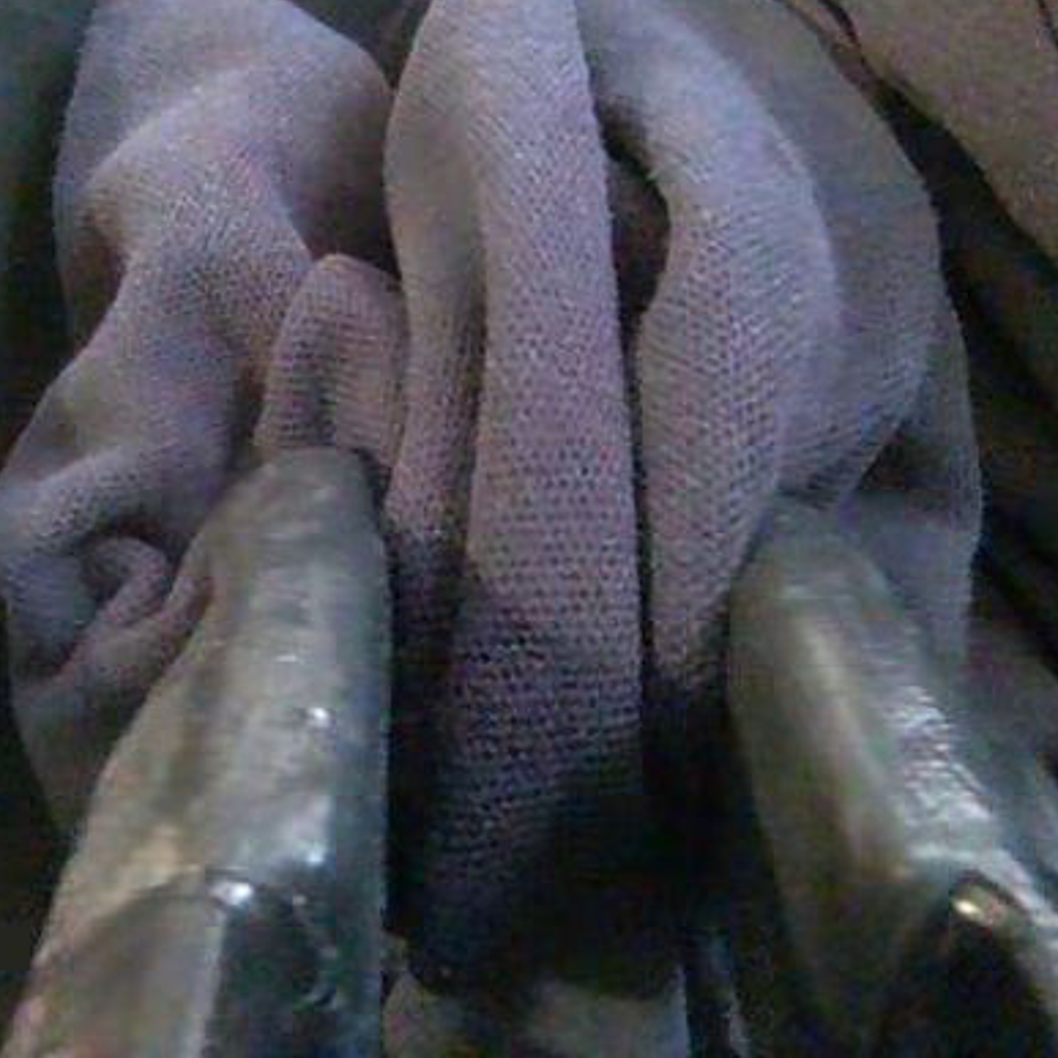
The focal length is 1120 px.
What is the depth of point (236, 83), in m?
0.121
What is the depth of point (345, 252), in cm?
10.9
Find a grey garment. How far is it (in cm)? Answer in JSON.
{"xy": [602, 280], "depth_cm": 8.4}
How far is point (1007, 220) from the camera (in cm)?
12.2
